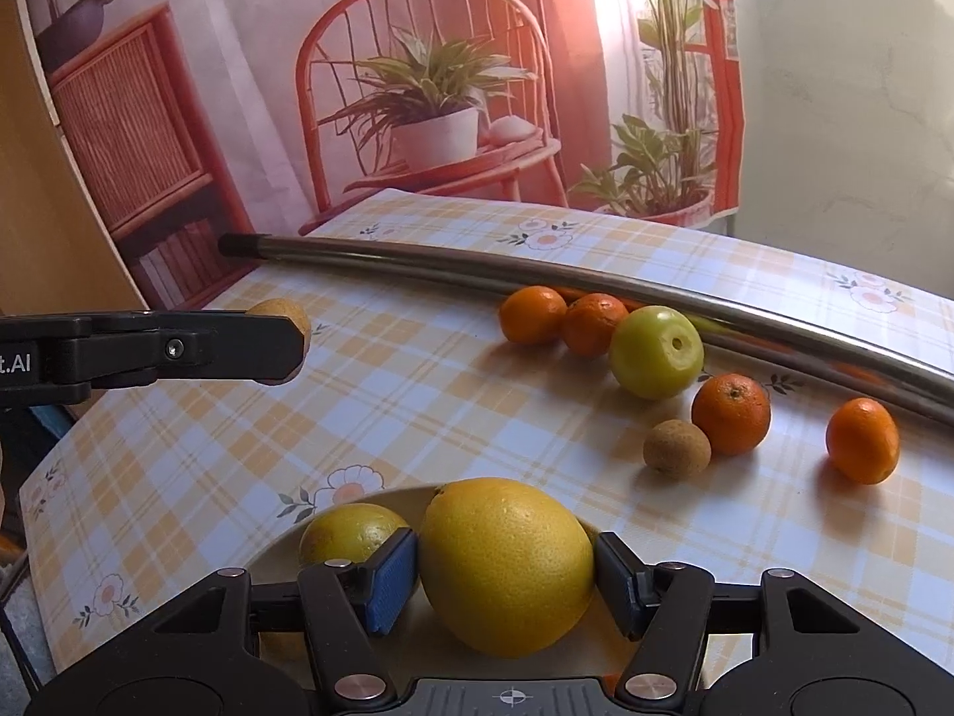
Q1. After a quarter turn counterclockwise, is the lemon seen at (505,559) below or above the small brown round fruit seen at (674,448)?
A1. Below.

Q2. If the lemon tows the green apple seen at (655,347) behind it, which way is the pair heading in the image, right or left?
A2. Left.

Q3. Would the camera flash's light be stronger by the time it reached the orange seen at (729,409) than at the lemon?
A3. No.

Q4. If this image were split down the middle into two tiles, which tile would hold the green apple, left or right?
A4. Right.

